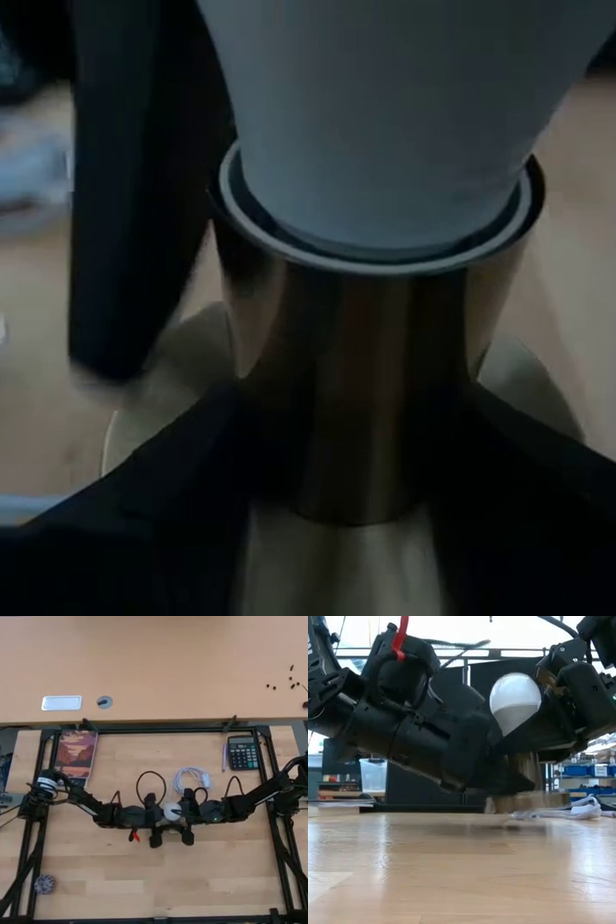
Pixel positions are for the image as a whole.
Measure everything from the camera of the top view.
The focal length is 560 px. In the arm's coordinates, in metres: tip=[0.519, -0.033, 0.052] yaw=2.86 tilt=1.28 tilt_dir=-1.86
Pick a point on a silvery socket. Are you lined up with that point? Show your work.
Silvery socket: at (367, 394)
Where the gripper would land if lowered straight down: (331, 524)
Error right in the picture ≈ -0.001 m
Error up in the picture ≈ -0.024 m (measured parallel to the ground, though from here the point appears above the landing spot)
Picture right, in the arm's axes = (cos(yaw), sin(yaw)) = (cos(2.86), sin(2.86)) = (-0.961, 0.278)
Picture up, in the arm's axes = (-sin(yaw), cos(yaw)) = (-0.278, -0.961)
Move = error right × picture right + error up × picture up = -0.001 × (-0.961, 0.278) + (-0.024) × (-0.278, -0.961) = (0.008, 0.023) m
Goal = tip + move = (0.519, -0.033) + (0.008, 0.023) = (0.527, -0.010) m
Length of the move = √(0.008² + 0.023²) = 0.024 m
Lined up (within 0.02 m)? 0.024 ≥ 0.02, so no
